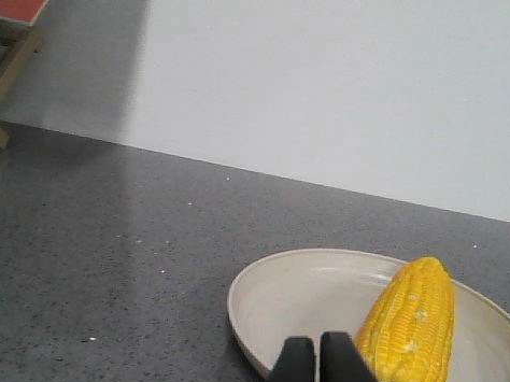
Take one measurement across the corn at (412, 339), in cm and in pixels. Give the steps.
Actual size ≈ 5.7 cm
Edge pixels: (360, 330), (452, 346)
Apparent size = √((452 − 360)² + (346 − 330)²) = 93 px
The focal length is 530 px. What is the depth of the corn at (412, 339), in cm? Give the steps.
Depth = focal length × actual size / apparent size = 530 × 5.7 / 93 = 32.5 cm
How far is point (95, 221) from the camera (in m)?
0.474
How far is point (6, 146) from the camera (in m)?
0.619
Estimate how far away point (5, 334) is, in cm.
30.9
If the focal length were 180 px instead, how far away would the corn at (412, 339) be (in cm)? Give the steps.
Depth = focal length × actual size / apparent size = 180 × 5.7 / 93 = 11.0 cm
